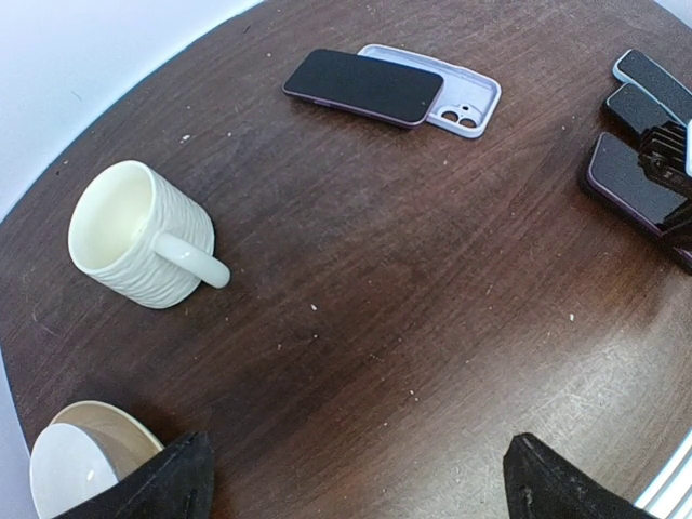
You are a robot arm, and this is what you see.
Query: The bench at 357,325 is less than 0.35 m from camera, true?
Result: yep
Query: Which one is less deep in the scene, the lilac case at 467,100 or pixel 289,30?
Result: the lilac case at 467,100
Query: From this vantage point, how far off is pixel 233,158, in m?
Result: 0.322 m
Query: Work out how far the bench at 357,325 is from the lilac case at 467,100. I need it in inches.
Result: 9.0 in
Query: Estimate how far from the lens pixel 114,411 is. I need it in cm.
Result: 23.2 cm
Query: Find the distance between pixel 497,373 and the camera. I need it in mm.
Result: 236 mm
